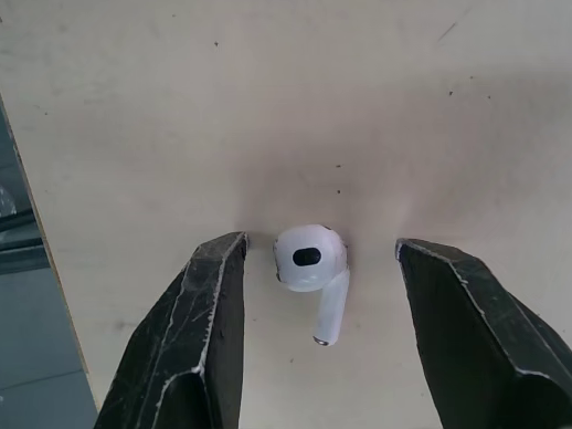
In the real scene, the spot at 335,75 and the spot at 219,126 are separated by 2.7 cm, point to point.
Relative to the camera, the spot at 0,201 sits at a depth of 81.1 cm.
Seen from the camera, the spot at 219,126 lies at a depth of 9.3 cm.
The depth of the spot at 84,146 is 9.5 cm.
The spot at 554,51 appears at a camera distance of 8.5 cm.
